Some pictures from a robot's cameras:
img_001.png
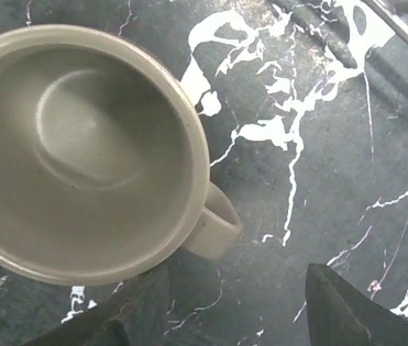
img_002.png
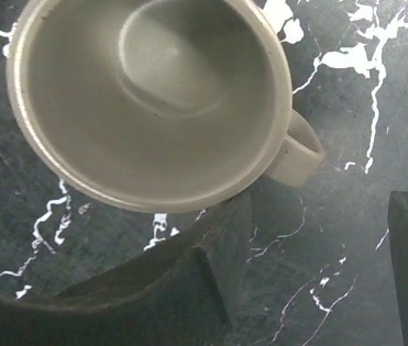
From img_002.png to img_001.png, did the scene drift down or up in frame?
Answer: down
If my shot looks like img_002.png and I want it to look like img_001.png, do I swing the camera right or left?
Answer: right
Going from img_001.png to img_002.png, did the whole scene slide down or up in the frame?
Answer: up
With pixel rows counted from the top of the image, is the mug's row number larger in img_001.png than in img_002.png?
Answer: yes
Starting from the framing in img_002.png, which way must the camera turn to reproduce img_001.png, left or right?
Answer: right
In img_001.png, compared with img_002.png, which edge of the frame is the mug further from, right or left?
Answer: right
